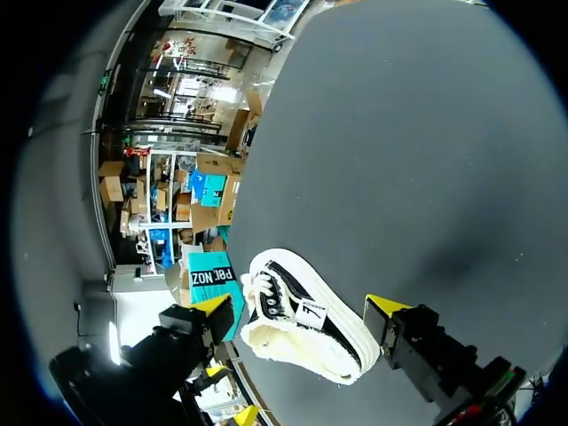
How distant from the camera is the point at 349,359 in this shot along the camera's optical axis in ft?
0.513

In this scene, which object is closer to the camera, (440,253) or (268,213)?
(440,253)

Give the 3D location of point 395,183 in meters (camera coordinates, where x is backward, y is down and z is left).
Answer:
(-0.168, -0.044, -0.101)

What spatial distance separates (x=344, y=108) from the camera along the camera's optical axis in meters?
0.213

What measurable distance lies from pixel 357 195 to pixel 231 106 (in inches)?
161.29

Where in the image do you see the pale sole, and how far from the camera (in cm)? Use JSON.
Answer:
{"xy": [358, 334], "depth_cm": 18.0}

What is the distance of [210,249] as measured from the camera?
1.994m

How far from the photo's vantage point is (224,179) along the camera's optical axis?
53.59 inches

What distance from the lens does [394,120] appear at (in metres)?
0.159

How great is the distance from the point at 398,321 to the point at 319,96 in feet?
1.042

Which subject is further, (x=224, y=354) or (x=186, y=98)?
(x=186, y=98)

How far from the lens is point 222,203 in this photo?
1458mm

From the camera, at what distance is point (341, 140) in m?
0.223

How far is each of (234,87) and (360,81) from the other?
450.7 centimetres

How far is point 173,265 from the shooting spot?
85.96 inches

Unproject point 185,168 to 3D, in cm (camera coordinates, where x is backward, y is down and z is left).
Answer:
(-205.3, -77.0, 146.6)

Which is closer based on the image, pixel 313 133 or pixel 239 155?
pixel 313 133

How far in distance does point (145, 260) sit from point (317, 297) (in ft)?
12.409
